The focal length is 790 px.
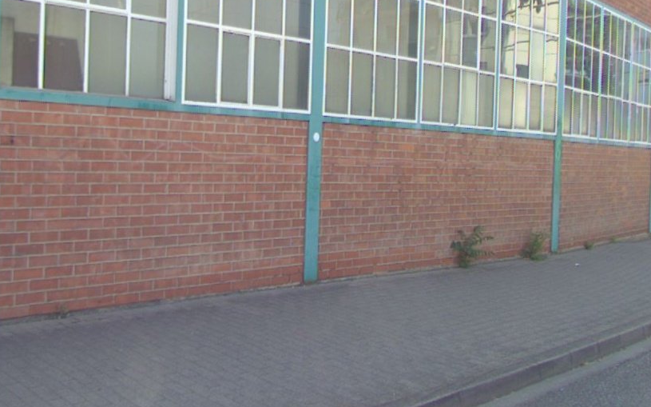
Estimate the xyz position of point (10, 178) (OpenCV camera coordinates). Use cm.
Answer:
(-216, -15, 520)

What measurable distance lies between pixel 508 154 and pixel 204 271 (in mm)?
5082

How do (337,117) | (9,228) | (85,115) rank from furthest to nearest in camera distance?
(337,117) → (85,115) → (9,228)

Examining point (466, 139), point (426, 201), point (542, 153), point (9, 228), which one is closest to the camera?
point (9, 228)

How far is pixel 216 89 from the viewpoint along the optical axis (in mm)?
7416

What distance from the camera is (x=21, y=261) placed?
17.5 feet

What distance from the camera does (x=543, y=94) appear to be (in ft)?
36.1

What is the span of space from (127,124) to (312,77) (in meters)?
2.16

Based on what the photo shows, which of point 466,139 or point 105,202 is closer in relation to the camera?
point 105,202

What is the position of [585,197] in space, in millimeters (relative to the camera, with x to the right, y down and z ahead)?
(3712, -110, 12390)

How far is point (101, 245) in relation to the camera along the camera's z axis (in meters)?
5.82

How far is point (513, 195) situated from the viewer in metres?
10.5

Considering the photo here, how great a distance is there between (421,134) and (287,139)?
2142mm

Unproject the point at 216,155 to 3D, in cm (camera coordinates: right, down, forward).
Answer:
(-92, -39, 669)

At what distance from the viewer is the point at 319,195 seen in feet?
25.1

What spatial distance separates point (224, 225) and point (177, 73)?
1.34m

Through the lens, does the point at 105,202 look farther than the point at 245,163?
No

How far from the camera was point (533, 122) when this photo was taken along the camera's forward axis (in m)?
10.8

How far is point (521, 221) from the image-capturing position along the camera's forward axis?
35.2 feet

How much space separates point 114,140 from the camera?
5.86 m

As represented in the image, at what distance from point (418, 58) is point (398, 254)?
6.64ft

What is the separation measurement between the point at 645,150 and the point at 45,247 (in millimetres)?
12048

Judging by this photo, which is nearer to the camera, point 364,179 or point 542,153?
point 364,179
